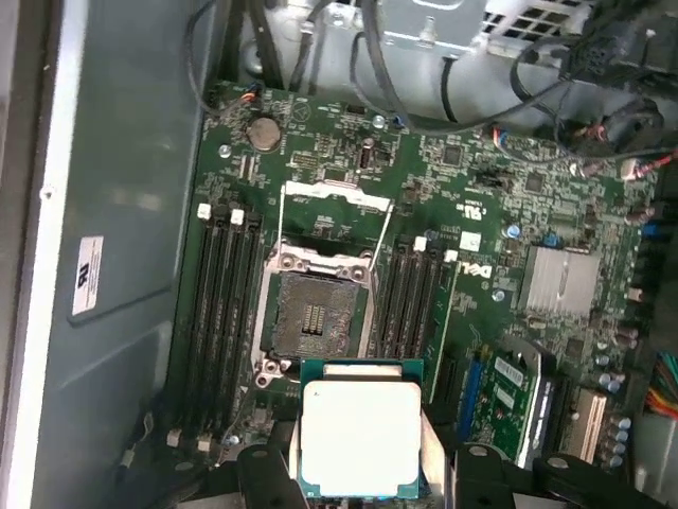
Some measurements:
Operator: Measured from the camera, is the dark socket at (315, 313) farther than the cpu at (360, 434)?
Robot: yes
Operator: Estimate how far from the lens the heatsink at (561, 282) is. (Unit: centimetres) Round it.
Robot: 28 centimetres
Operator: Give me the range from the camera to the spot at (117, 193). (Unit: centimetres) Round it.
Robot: 18 centimetres
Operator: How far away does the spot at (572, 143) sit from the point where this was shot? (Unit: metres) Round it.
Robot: 0.27 metres
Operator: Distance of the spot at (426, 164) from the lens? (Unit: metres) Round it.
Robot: 0.28 metres
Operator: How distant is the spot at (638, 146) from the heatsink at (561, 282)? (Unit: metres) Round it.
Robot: 0.11 metres
